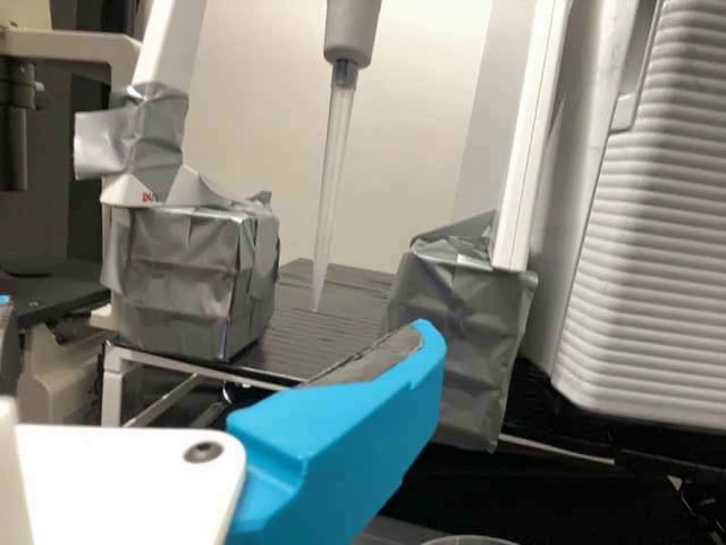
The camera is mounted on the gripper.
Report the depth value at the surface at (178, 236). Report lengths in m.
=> around 0.370 metres
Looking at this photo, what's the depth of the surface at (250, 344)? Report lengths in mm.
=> around 434 millimetres
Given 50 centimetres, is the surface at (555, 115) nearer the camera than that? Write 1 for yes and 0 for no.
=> 1
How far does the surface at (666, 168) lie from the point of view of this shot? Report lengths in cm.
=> around 26.6 centimetres
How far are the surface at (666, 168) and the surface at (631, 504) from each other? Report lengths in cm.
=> around 44.9 centimetres
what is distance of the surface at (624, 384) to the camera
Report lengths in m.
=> around 0.285 metres
